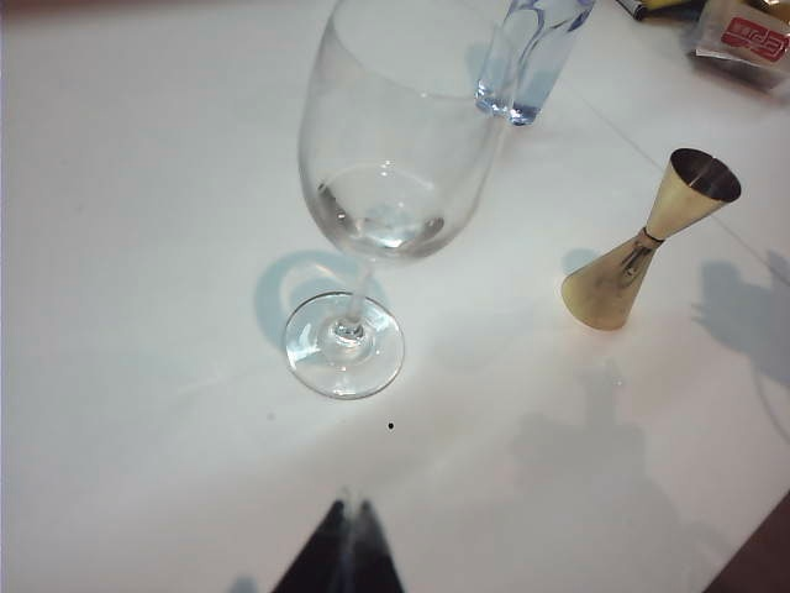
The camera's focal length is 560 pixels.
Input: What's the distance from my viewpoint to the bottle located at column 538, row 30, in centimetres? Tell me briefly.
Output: Roughly 44.6 centimetres.
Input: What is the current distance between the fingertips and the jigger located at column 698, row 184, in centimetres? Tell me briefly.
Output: It measures 30.5 centimetres.
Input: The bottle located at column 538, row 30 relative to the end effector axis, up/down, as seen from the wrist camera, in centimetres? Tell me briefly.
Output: About 4.9 centimetres up.
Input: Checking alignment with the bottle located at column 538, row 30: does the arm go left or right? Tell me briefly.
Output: That's right.
